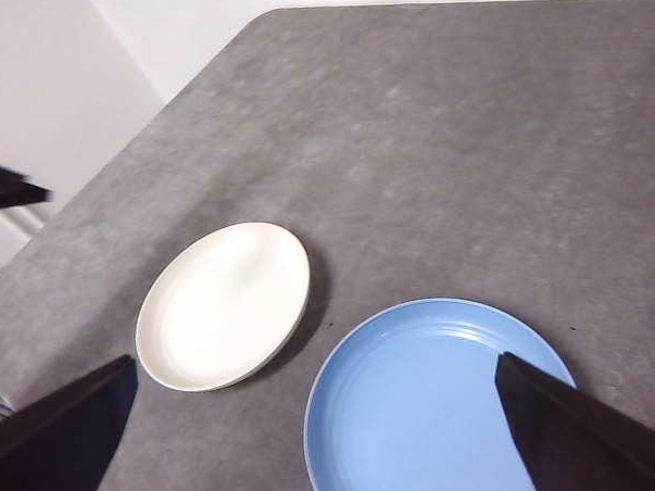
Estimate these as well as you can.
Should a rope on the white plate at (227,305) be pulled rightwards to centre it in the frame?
Yes
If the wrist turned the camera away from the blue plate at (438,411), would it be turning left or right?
Left
